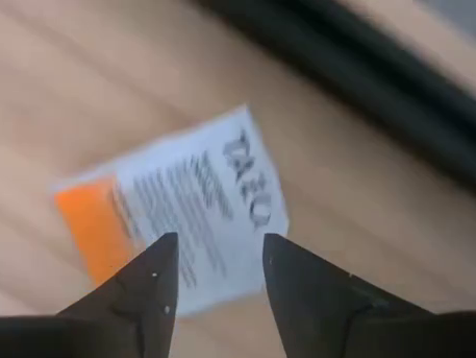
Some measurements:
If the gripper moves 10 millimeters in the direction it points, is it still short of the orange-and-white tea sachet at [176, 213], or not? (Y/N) Y
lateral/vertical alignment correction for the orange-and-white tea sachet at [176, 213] 17 millimeters to the left, 2 millimeters up
